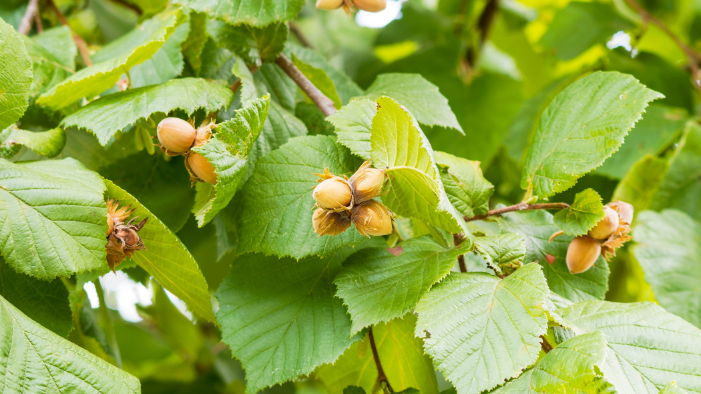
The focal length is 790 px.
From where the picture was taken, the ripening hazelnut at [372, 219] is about 33.7 cm away.
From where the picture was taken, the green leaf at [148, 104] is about 38.1 cm away.
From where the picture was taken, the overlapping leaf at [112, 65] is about 40.0 cm away.
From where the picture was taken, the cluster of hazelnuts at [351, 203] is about 33.8 cm away.
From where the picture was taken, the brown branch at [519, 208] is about 39.4 cm away.
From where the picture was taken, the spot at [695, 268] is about 51.1 cm away.
